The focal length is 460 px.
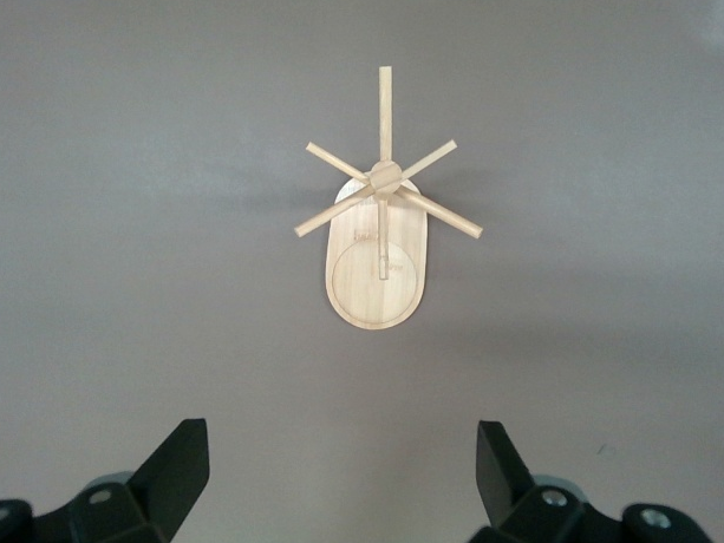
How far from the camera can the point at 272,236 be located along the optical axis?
0.65m

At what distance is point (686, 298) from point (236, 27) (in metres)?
0.73

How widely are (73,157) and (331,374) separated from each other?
472mm

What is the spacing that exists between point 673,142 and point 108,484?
0.74 meters

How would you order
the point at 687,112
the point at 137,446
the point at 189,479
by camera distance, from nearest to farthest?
the point at 189,479 < the point at 687,112 < the point at 137,446

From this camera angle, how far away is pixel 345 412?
674mm

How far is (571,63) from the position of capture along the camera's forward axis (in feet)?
2.00

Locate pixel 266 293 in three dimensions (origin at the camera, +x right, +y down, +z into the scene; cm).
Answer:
(-13.6, 3.1, 65.6)

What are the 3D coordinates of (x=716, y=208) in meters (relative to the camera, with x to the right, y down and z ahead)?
(0.495, -0.088, 0.625)

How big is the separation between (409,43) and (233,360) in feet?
1.66

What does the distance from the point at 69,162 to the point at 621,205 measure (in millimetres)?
772

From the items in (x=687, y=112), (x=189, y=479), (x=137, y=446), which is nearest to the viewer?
(x=189, y=479)

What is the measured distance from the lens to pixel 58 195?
25.46 inches

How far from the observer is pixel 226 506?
0.70 m

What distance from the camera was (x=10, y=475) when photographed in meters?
0.70

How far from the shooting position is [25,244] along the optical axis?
656 mm

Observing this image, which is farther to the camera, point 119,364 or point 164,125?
point 119,364

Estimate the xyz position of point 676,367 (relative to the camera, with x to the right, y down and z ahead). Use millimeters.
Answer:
(459, 141, 653)

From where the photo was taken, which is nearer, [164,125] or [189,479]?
[189,479]

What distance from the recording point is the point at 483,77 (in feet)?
2.01

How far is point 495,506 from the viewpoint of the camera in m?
0.13

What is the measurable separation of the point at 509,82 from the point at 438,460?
55.1cm

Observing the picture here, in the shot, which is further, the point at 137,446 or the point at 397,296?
the point at 137,446
